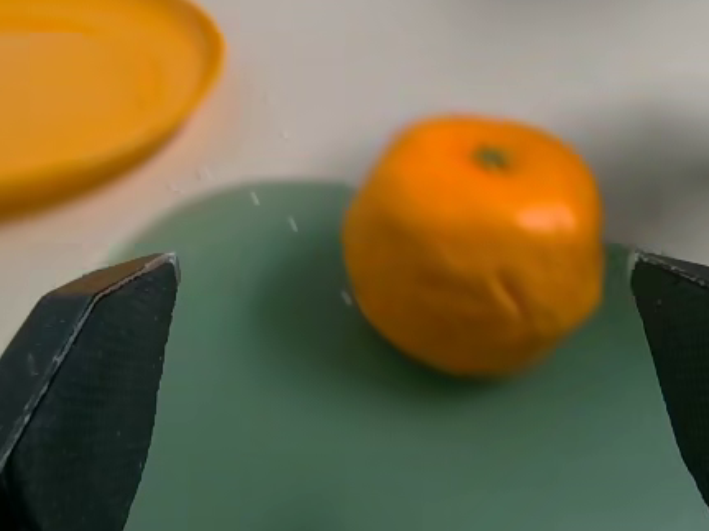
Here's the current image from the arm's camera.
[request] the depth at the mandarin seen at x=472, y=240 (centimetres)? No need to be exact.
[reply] Roughly 15 cm.
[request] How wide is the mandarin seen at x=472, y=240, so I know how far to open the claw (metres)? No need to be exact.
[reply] 0.07 m
